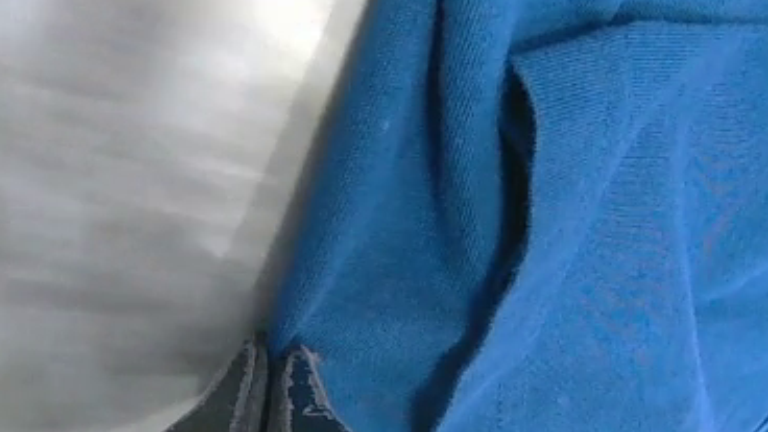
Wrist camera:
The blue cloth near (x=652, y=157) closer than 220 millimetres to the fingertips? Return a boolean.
True

